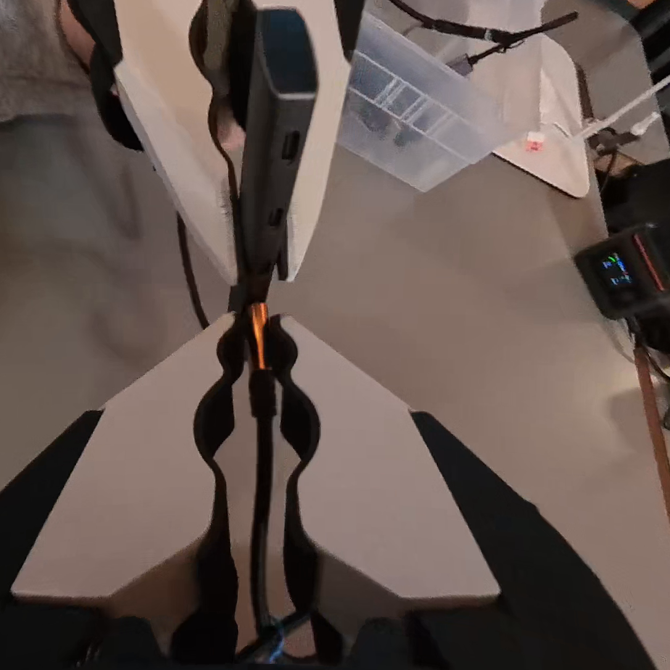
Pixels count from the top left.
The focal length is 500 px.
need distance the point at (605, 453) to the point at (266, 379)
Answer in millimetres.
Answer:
429
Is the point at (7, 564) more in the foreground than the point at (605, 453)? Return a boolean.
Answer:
True
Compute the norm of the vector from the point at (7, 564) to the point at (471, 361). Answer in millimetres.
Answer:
387
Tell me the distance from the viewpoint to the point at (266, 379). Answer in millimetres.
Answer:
134
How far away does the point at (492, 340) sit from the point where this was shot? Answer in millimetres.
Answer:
441
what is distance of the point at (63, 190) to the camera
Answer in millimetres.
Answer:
277
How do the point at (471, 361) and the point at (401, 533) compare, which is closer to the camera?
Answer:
point at (401, 533)
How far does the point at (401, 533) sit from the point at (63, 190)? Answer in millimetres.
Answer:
290
